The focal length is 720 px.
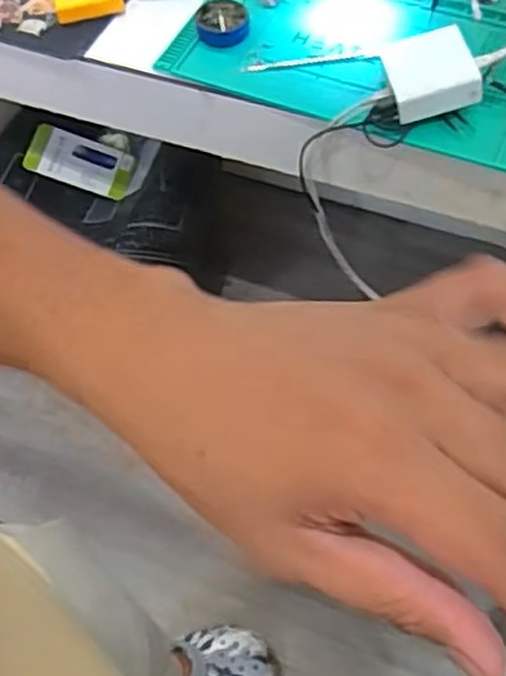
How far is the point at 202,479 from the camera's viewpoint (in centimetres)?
20.8

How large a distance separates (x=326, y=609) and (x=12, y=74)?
3.174 ft

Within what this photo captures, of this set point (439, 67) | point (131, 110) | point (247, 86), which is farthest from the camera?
point (131, 110)

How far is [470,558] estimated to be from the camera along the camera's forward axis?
0.18 meters

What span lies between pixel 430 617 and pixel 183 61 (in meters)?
0.72

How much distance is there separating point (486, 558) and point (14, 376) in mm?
1413

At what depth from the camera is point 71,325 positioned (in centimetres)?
24.3

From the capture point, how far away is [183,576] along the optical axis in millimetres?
1316

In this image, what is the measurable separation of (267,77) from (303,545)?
68.1cm

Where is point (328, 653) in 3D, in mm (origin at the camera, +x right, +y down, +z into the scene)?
(128, 524, 1224)

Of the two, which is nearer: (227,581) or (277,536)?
(277,536)

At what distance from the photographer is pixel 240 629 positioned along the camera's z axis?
123.6 centimetres

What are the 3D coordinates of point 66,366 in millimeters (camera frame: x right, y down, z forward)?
(-60, 9, 240)

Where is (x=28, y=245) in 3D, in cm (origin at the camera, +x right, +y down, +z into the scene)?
(-8.3, -3.5, 27.5)

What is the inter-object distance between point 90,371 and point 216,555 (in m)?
1.16

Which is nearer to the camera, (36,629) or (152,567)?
(36,629)

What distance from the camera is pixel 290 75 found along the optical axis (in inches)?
31.03

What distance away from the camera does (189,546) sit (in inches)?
52.84

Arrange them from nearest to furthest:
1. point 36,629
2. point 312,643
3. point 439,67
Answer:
point 36,629, point 439,67, point 312,643

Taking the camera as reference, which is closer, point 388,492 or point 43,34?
point 388,492

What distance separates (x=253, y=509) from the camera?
19.9cm

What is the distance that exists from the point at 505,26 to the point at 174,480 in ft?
2.49

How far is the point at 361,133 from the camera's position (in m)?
0.74
